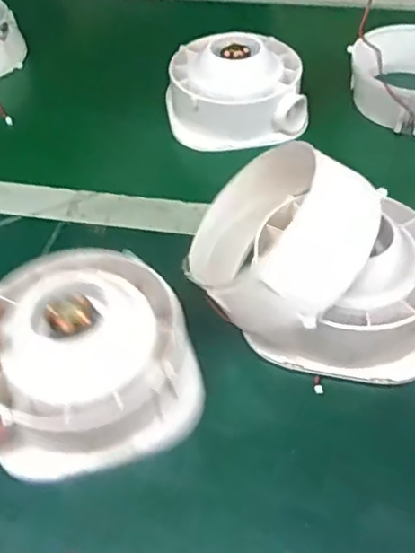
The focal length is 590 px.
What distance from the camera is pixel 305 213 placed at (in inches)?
13.25

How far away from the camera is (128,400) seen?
1.114 feet

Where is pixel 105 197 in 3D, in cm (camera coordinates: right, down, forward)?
(-8.8, -6.9, 51.2)

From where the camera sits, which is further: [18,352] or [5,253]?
[5,253]

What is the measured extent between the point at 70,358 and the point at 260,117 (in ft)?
1.057

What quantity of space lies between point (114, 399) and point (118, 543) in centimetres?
7.9

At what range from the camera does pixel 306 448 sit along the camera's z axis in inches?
14.31

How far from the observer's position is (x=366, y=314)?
0.370 m

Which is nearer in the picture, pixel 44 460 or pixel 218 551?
pixel 218 551

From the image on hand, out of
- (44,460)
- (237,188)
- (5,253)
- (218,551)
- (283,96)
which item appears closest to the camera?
(218,551)

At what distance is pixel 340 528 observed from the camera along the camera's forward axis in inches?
13.07

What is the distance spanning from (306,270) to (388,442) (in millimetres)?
119

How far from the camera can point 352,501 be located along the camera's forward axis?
1.123 ft

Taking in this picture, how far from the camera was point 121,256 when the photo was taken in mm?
402

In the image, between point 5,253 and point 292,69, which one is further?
point 292,69

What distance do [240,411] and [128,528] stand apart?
96 mm

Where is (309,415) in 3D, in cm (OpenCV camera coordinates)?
(6.5, 8.8, 37.8)

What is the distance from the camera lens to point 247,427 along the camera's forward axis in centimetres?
37.4

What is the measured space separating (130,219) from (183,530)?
0.820ft

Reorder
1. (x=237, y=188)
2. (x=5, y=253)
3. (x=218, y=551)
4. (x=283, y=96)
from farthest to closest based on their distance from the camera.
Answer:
1. (x=283, y=96)
2. (x=5, y=253)
3. (x=237, y=188)
4. (x=218, y=551)

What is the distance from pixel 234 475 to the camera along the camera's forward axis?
1.168 feet

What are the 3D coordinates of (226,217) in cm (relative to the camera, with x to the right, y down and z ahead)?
(1.4, -4.2, 42.7)

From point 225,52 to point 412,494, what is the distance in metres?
0.415
